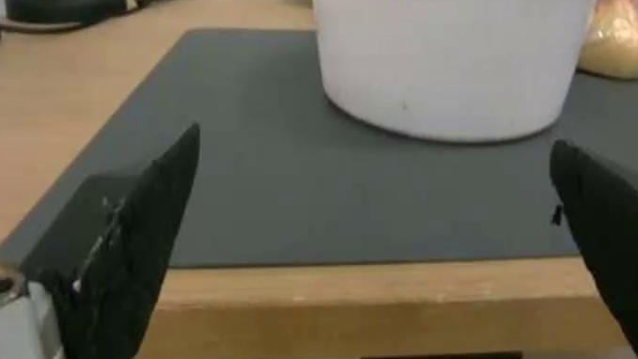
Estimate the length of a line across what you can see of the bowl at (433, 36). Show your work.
Actual size ~ 18.1 cm
Edges: (316, 30), (581, 45)
Apparent size = sqrt((581 - 316)**2 + (45 - 30)**2) = 265 px
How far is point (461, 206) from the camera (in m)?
0.252
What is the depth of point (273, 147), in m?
0.306
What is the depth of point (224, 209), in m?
0.244
